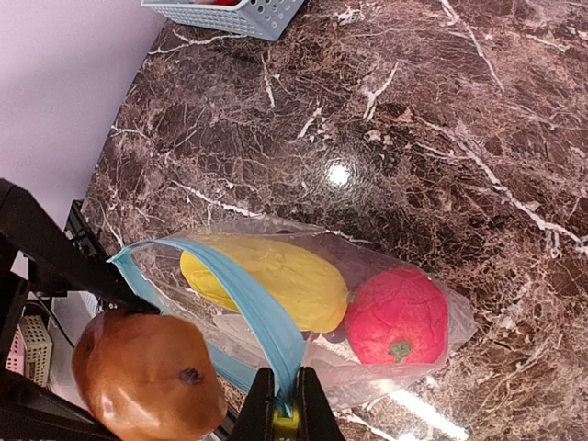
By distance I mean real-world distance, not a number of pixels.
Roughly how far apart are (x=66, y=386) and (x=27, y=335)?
159 millimetres

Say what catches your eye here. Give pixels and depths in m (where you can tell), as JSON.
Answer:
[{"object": "clear zip-top bag", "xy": [276, 231]}, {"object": "red round fruit", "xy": [397, 317], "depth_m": 0.152}, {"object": "teal zipper", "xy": [248, 304], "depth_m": 0.095}]

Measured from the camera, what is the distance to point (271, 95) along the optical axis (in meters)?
0.343

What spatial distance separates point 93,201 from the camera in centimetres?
53.3

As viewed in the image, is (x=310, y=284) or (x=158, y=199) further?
(x=158, y=199)

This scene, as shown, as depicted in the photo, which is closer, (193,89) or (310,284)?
(310,284)

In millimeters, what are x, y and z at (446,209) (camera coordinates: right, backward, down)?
(133, -238, -9)

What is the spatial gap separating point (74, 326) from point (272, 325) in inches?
25.52

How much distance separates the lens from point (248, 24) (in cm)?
32.1

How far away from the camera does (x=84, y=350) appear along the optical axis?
106 mm

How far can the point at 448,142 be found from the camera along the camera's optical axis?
241 millimetres

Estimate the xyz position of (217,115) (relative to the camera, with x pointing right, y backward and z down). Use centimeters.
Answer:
(-8.7, -38.2, -13.6)

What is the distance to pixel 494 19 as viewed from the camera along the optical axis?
0.220 m

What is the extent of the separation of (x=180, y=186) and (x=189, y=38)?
262 millimetres

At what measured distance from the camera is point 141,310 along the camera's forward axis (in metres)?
0.117

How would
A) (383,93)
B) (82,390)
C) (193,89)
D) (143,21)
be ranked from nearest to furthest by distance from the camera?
(82,390) → (383,93) → (193,89) → (143,21)

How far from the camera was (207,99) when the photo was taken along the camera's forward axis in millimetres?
397

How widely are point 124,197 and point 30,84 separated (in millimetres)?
299
